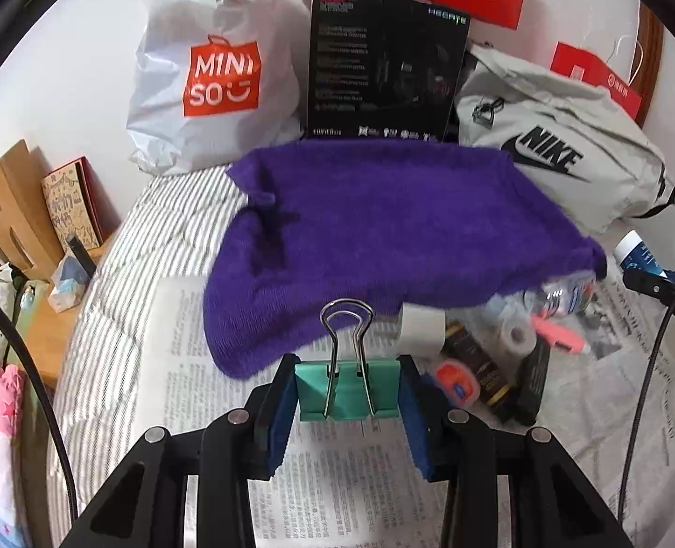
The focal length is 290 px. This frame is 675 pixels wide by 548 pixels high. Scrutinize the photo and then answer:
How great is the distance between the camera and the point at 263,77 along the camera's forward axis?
0.24 metres

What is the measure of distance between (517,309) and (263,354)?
0.631ft

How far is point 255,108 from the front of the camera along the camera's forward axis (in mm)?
274

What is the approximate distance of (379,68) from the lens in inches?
11.94

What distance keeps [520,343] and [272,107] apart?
0.34m

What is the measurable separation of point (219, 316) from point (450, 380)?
0.446ft

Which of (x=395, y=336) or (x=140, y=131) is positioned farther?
(x=140, y=131)

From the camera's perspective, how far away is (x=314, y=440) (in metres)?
0.14

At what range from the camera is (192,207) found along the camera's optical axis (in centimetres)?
27.7

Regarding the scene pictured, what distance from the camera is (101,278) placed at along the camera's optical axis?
0.694 feet

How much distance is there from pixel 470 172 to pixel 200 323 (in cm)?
35.3

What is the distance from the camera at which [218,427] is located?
0.212 feet

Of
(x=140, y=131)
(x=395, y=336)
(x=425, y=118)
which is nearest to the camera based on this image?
(x=395, y=336)

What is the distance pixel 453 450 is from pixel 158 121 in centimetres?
39.3

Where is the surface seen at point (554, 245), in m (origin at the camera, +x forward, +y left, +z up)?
(0.253, -0.241, 0.036)

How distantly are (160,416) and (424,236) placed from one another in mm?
251

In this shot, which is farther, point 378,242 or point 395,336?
point 378,242

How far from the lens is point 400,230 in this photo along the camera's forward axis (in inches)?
9.89

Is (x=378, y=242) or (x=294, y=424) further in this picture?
(x=378, y=242)

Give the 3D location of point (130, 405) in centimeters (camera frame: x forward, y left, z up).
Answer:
(14.0, 14.0, -8.5)

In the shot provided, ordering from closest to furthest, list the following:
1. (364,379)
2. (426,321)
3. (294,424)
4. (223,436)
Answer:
(223,436), (364,379), (294,424), (426,321)

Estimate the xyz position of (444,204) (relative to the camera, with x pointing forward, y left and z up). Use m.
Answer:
(0.284, -0.113, 0.075)

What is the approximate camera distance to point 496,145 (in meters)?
0.34
